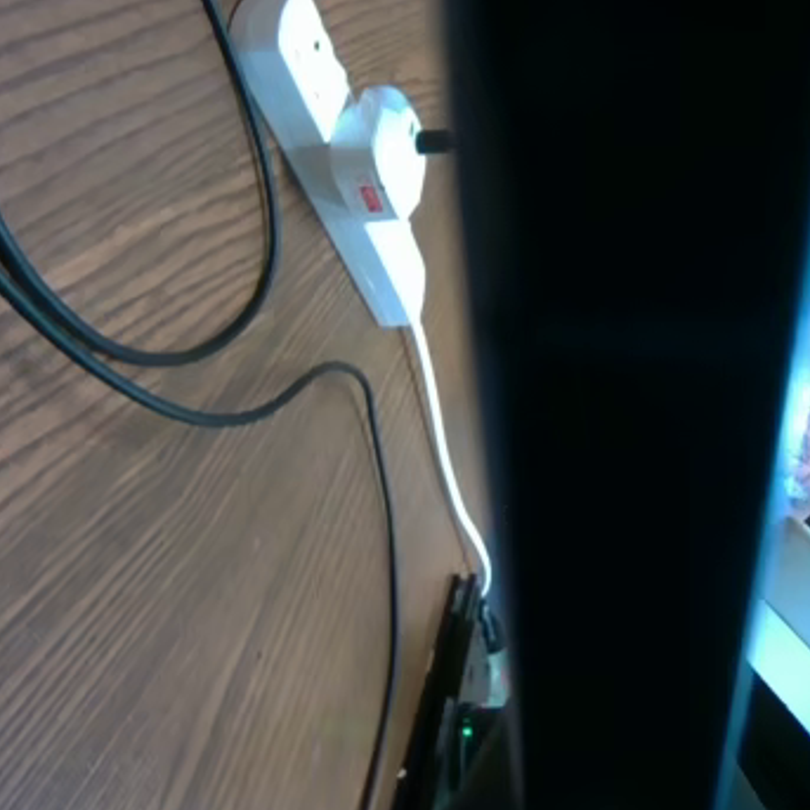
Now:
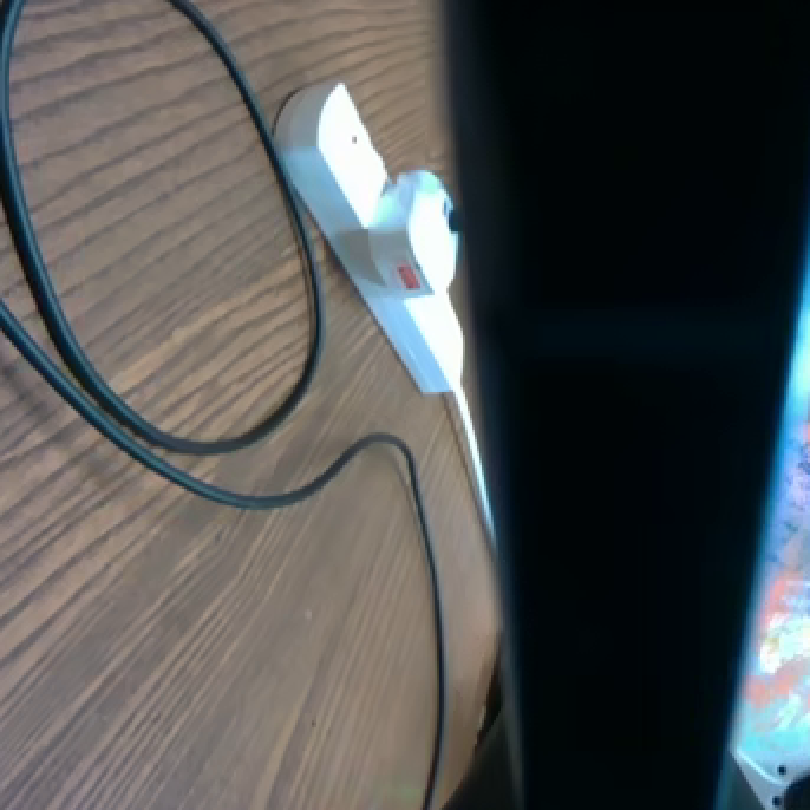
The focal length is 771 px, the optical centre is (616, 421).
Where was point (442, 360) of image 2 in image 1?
[402, 292]
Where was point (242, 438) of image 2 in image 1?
[189, 352]
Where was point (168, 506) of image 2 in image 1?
[108, 417]
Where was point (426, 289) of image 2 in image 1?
[389, 212]
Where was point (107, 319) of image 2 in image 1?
[41, 208]
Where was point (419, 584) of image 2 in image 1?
[371, 521]
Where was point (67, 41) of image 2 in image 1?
out of view
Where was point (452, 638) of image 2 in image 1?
[402, 579]
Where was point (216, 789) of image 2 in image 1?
[156, 716]
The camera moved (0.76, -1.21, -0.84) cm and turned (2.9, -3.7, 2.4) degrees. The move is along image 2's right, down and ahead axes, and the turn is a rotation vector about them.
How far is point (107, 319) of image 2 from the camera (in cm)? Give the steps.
In image 1: (41, 208)
Lens distortion: too large to triangulate
Depth ≈ 25.0 cm
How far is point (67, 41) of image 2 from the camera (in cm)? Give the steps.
In image 1: out of view, so can't triangulate
Depth ≈ 24.7 cm
